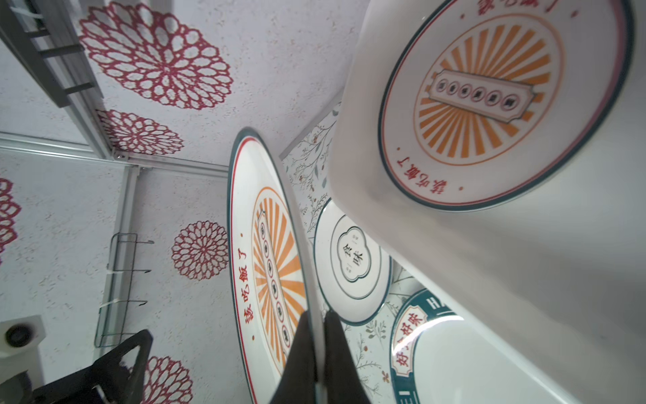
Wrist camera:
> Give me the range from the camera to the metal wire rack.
Depth: 551 mm.
